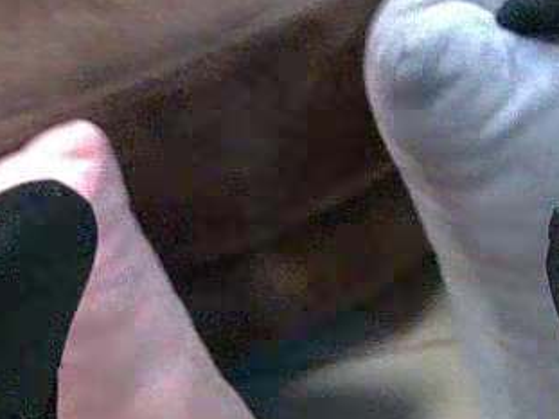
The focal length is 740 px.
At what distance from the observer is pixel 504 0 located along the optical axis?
0.272m

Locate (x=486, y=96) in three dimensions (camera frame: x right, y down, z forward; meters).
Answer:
(0.074, -0.041, 0.264)

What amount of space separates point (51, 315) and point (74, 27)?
316 mm

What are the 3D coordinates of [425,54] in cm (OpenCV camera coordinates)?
(5.2, -5.6, 26.1)

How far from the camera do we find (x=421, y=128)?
0.278m

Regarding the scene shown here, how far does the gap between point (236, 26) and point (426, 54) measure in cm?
13.3

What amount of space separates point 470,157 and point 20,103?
22.3 cm

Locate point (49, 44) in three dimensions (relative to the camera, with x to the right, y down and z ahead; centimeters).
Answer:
(-11.9, -8.5, 37.0)

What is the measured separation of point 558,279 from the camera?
0.103 metres

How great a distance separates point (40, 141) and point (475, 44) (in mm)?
185

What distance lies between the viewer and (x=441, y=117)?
271 mm

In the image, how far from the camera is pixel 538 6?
0.847 ft

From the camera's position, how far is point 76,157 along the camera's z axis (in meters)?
0.311

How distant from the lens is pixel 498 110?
26.7cm

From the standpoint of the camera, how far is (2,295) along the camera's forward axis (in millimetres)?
73

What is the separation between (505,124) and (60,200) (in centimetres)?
21.1

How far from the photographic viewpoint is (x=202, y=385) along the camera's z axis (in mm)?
401

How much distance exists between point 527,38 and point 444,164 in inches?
2.20
